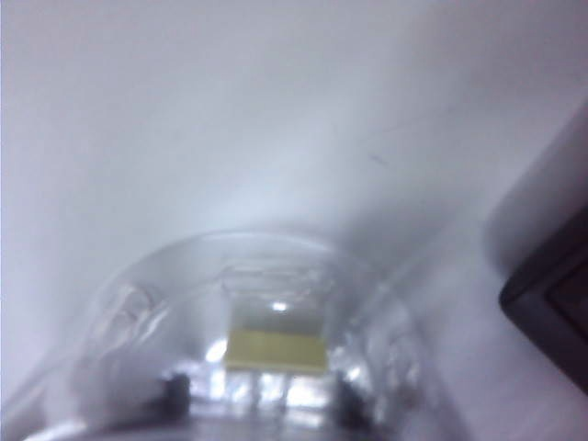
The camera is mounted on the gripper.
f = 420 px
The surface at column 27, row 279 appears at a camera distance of 10.1 centimetres.
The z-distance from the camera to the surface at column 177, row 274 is 10.3 centimetres.
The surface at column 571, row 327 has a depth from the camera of 9.2 centimetres.
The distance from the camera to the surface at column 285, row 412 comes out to 11.4 centimetres.
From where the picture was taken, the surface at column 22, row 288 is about 10.1 centimetres away.
